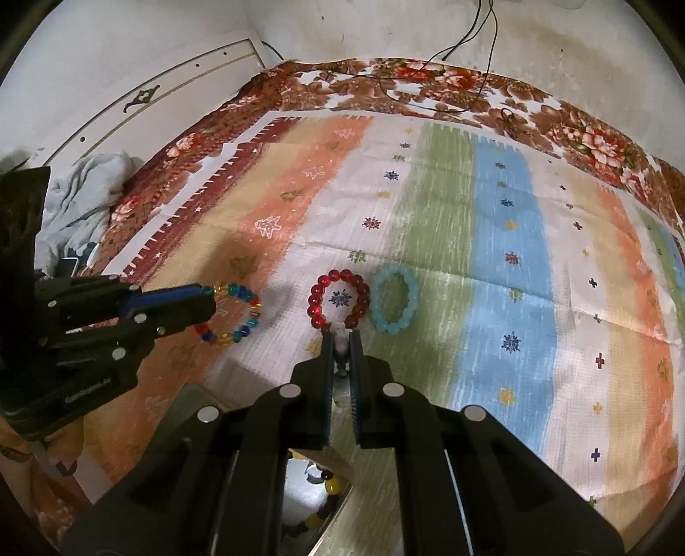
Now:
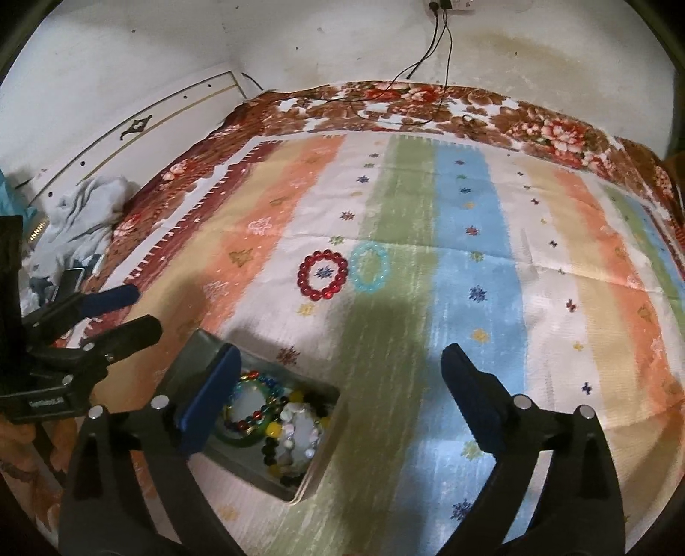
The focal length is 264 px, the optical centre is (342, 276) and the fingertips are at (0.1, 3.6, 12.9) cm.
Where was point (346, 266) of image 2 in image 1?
[367, 294]
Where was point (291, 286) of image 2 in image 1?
[300, 313]
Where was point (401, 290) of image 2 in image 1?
[428, 332]
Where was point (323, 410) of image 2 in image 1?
[328, 470]
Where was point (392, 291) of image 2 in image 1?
[417, 332]
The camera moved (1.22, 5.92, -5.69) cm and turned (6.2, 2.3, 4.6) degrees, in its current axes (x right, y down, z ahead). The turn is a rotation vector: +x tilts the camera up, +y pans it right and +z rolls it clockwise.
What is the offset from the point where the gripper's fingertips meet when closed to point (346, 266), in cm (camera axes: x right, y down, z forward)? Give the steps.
Same point in image 1: (367, 294)
Lens distortion: small
Without the rotation = (367, 294) rotated by (-6.2, -2.3, -4.6) degrees = (359, 321)
Parallax in y = 321 − 266 = 55 px
Pixels from centre = 321 − 276 = 45 px
Depth = (focal length × move down − pixels from centre × move ahead) ÷ parallax = (264 × 5.92 − 45 × (-5.69)) ÷ 55 = (1562.88 − (-256.05)) ÷ 55 = 1818.93 ÷ 55 = 33.1 cm
Right of the camera = (x − centre x) × depth ÷ focal length = (346 − 342) × 33.1 ÷ 264 = 0.5 cm
Down from the camera = (y − centre y) × depth ÷ focal length = (266 − 276) × 33.1 ÷ 264 = -1.3 cm
Offset = (right, down, depth) − fingertips = (0.5, -1.3, 33.1) − (0.1, 3.6, 12.9) = (0.4, -4.9, 20.2) cm
Between the fingers? no
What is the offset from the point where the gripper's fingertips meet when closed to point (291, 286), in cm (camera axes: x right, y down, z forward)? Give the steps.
Same point in image 1: (300, 313)
Lens distortion: small
Without the rotation = (300, 313) rotated by (-6.2, -2.3, -4.6) degrees = (292, 347)
Parallax in y = 347 − 286 = 61 px
Pixels from centre = 347 − 276 = 71 px
Depth = (focal length × move down − pixels from centre × move ahead) ÷ parallax = (264 × 5.92 − 71 × (-5.69)) ÷ 61 = (1562.88 − (-403.99)) ÷ 61 = 1966.87 ÷ 61 = 32.2 cm
Right of the camera = (x − centre x) × depth ÷ focal length = (291 − 342) × 32.2 ÷ 264 = -6.2 cm
Down from the camera = (y − centre y) × depth ÷ focal length = (286 − 276) × 32.2 ÷ 264 = 1.2 cm
Offset = (right, down, depth) − fingertips = (-6.2, 1.2, 32.2) − (0.1, 3.6, 12.9) = (-6.3, -2.4, 19.3) cm
Between the fingers? no
